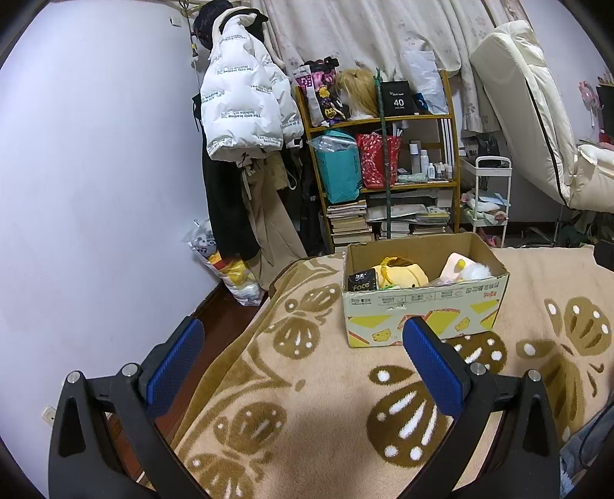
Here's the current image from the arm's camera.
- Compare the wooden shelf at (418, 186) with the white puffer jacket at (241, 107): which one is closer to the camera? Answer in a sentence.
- Of the wooden shelf at (418, 186) and the white puffer jacket at (241, 107), the camera is closer to the white puffer jacket.
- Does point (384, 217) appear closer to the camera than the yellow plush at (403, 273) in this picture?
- no
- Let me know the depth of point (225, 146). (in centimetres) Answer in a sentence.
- Point (225, 146) appears at a camera distance of 64.8 cm.
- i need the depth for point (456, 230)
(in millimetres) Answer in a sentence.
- Point (456, 230) has a depth from the camera of 1021 mm.
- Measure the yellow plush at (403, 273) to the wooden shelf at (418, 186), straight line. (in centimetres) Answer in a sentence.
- Measured point to point, the yellow plush at (403, 273) and the wooden shelf at (418, 186) are 76.3 cm apart.
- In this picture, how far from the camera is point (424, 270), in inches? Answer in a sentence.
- The distance between the lens and point (424, 270) is 15.5 in.
